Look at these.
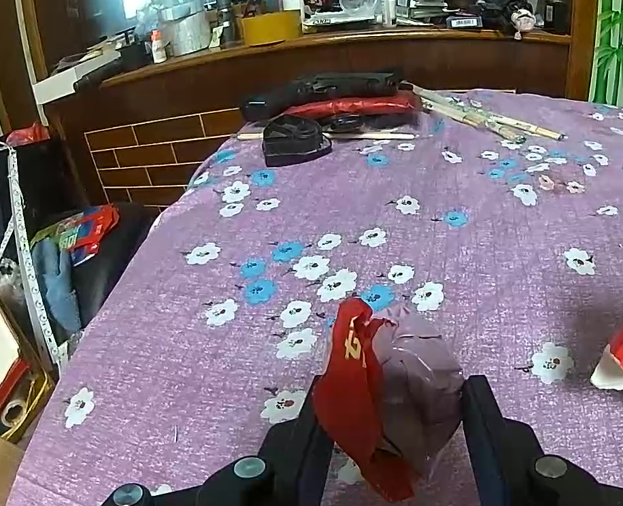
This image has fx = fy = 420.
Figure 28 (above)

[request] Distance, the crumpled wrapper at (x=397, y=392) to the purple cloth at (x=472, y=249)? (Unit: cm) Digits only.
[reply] 18.0
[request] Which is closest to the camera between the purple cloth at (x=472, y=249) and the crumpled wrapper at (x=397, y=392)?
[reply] crumpled wrapper
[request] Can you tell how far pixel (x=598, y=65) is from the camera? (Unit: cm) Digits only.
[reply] 69.1
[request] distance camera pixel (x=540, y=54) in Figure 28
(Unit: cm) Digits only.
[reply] 59.3
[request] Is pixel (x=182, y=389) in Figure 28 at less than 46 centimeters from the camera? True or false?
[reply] true
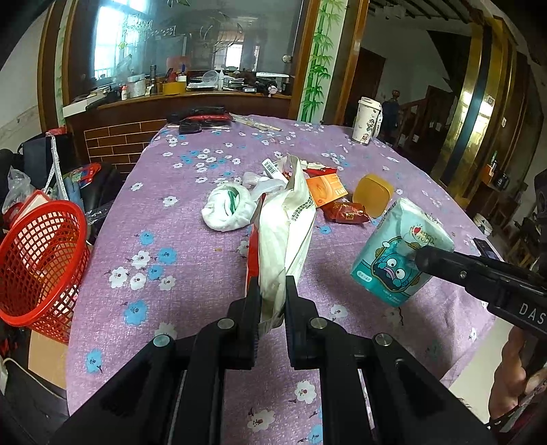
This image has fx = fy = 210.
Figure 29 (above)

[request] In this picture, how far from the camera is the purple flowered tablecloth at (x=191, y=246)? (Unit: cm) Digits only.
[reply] 23.7
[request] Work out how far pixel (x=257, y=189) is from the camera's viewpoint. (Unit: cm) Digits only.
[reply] 26.7
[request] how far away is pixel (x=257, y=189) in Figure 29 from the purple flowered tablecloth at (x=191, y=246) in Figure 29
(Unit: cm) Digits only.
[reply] 11.0
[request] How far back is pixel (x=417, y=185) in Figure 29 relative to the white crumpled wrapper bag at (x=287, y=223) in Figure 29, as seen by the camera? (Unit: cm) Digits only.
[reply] 38.5
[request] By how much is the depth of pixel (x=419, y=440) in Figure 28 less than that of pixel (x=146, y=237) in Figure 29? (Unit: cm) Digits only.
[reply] 13.9
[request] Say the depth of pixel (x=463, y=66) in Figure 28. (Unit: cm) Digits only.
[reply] 63.0
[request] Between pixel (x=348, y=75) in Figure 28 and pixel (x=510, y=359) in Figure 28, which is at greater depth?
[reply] pixel (x=348, y=75) in Figure 28
